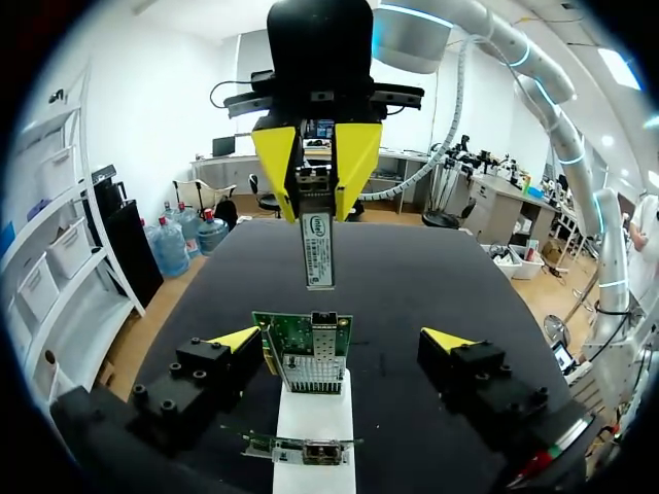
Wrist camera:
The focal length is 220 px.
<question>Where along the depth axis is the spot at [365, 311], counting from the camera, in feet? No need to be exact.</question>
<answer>1</answer>
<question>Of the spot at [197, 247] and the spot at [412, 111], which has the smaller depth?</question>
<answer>spot at [197, 247]</answer>
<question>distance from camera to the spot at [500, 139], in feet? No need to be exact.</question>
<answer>7</answer>
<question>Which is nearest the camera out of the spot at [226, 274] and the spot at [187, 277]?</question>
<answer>spot at [226, 274]</answer>
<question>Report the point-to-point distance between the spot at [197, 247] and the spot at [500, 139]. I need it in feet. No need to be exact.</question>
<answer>13</answer>
